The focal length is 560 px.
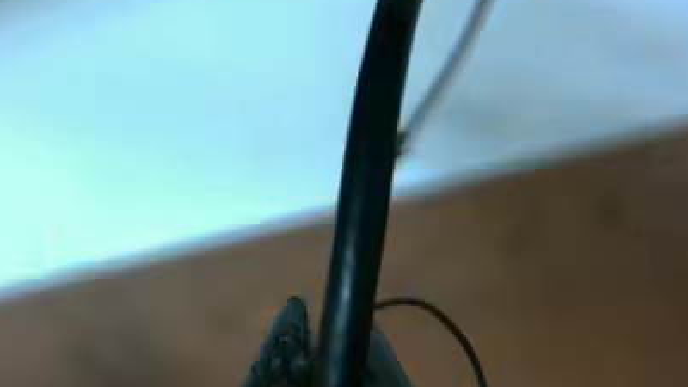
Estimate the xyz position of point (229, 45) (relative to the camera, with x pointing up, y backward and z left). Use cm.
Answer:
(12.2, -44.9, 9.5)

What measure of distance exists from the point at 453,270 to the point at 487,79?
0.20 metres

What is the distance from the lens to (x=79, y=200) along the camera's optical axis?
1.957 feet

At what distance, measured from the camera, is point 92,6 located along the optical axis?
40.7 cm

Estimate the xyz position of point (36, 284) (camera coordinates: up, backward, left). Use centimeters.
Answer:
(-12.2, -73.2, 41.1)

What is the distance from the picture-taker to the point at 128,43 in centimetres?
43.7

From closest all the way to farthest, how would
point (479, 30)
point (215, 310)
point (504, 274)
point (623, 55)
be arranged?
point (479, 30)
point (623, 55)
point (504, 274)
point (215, 310)

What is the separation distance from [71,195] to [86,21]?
236 millimetres

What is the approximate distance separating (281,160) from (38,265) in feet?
1.22

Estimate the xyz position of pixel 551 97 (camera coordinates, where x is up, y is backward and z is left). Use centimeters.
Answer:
(9.3, -54.0, -19.8)

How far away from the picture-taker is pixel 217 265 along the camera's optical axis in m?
0.67

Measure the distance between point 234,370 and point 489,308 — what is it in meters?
0.27

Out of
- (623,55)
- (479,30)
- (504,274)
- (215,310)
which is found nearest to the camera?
(479,30)

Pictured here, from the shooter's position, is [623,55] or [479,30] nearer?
[479,30]

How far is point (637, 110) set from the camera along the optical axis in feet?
1.88

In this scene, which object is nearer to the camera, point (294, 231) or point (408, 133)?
point (408, 133)

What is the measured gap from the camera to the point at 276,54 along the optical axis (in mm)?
462

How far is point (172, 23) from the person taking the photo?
1.400 ft

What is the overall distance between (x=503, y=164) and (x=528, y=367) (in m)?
0.21

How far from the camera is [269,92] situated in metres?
0.50

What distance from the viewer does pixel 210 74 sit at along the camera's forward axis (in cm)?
47.2

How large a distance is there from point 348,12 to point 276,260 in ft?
1.03

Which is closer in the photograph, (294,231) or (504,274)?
(504,274)
